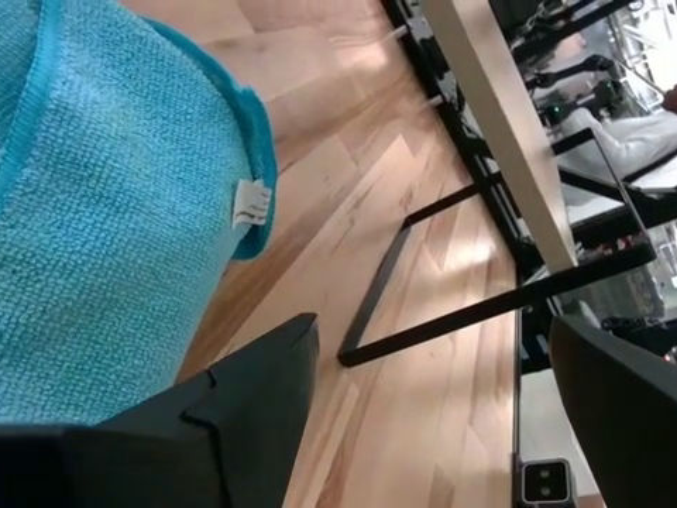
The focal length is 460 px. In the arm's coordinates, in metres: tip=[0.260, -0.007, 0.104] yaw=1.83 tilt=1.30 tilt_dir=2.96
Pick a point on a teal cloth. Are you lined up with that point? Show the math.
Teal cloth: at (109, 131)
Spot straight below the gripper: (127, 439)
Error right in the image ≈ -0.067 m
Error up in the image ≈ 0.073 m
Image right, in the arm's axes = (cos(yaw), sin(yaw)) = (cos(1.83), sin(1.83)) = (-0.256, 0.967)
Image up, in the arm's axes = (-sin(yaw), cos(yaw)) = (-0.967, -0.256)
Move = error right * image right + error up * image up = -0.067 * (-0.256, 0.967) + 0.073 * (-0.967, -0.256) = (-0.053, -0.083) m
New position = tip + move = (0.260, -0.007) + (-0.053, -0.083) = (0.207, -0.090) m
Length of the move = sqrt((-0.053)^2 + (-0.083)^2) = 0.098 m
Lined up (within 0.02 m)? 0.098 >= 0.02, so no
